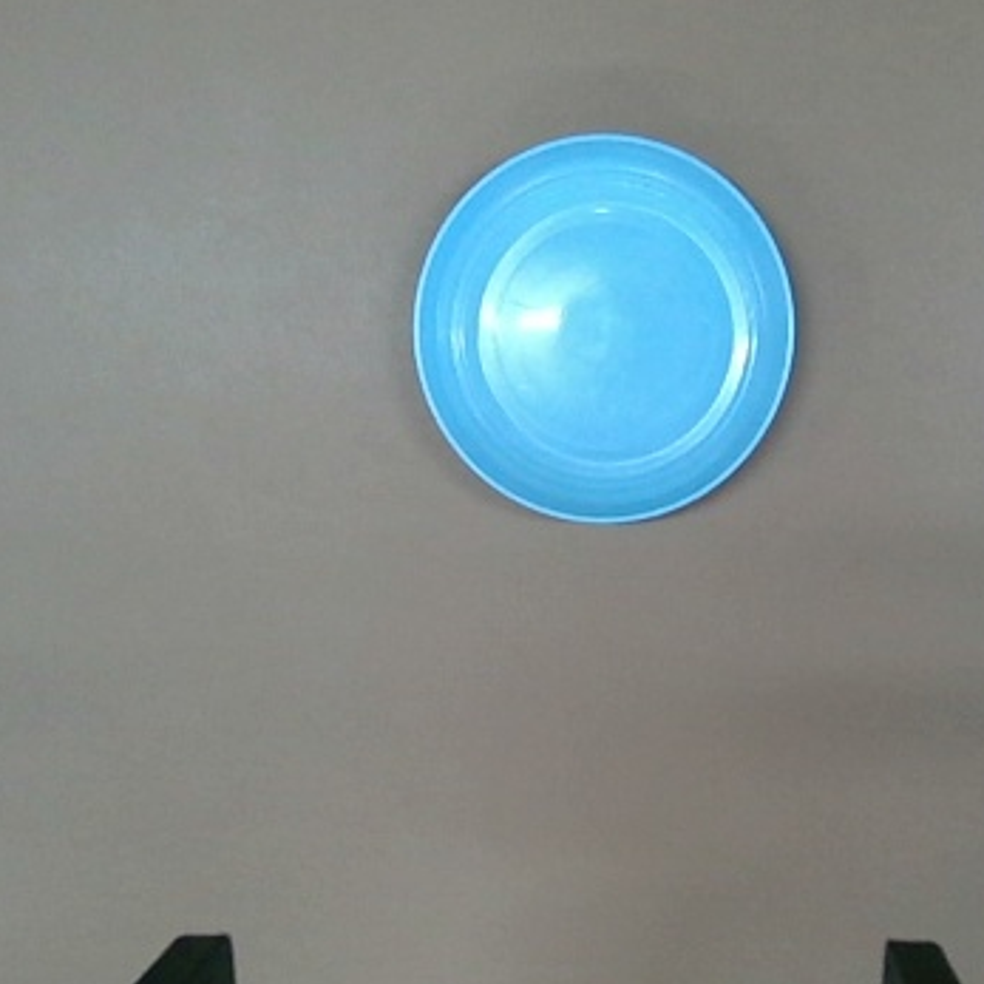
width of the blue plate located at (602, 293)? 198 mm
